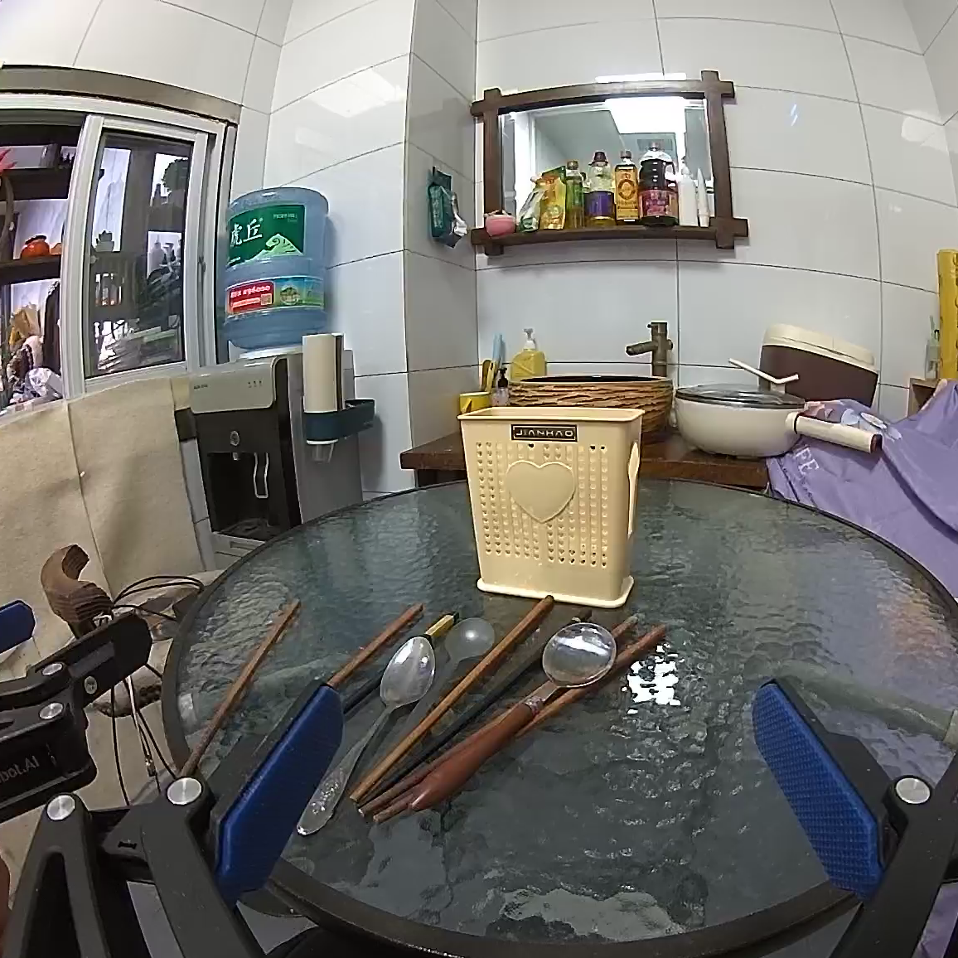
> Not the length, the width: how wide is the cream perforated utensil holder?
Probably around 13.6 cm.
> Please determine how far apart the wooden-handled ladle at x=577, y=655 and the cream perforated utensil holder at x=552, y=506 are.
Just about 13.5 cm.
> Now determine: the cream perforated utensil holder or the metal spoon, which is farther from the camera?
I think the cream perforated utensil holder.
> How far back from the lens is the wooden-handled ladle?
I'd estimate 31.3 cm.
